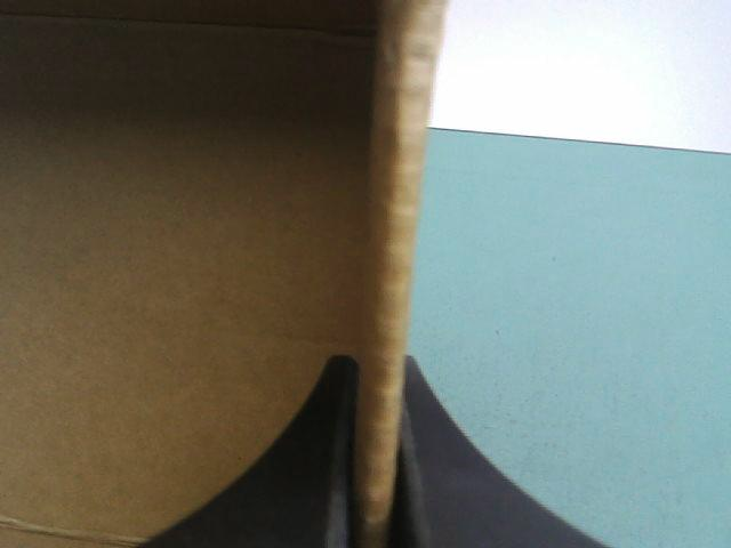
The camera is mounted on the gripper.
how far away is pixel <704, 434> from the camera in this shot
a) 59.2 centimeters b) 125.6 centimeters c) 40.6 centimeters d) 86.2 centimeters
c

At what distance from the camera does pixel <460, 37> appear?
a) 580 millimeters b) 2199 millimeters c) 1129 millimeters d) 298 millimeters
a

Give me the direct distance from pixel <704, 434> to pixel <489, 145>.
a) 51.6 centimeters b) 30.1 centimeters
b

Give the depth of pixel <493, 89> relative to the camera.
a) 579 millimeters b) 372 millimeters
a

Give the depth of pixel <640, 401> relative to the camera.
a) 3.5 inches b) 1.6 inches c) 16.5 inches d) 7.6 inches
c

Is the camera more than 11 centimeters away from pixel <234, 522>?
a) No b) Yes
a

